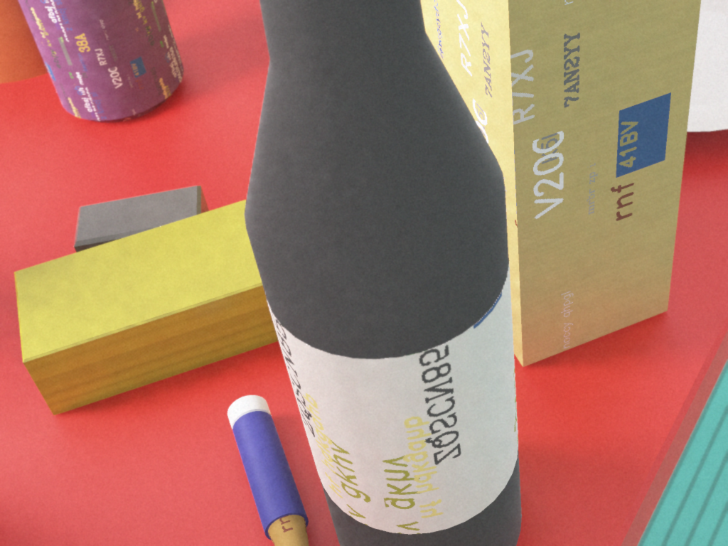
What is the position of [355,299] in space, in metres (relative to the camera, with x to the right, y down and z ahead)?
(-0.002, 0.006, 0.215)

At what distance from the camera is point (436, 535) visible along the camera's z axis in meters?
0.282

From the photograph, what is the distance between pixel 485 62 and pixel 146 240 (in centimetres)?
16.4

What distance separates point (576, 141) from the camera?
0.995 ft

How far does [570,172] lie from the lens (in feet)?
1.019

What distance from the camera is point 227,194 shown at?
0.460 meters

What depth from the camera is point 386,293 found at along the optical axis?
0.698ft

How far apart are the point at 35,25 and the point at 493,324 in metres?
0.326

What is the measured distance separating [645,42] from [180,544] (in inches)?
8.41

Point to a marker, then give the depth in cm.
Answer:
(268,472), 33.2 cm

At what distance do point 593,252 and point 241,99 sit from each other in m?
0.236

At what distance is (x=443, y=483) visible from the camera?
0.868 feet

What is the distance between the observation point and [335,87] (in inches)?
7.61

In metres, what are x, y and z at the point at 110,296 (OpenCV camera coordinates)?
(-0.094, 0.009, 0.375)

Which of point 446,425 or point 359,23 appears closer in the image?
point 359,23

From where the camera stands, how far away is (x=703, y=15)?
1.644 ft

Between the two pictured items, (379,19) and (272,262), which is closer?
(379,19)

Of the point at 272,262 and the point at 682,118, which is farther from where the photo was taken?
the point at 682,118
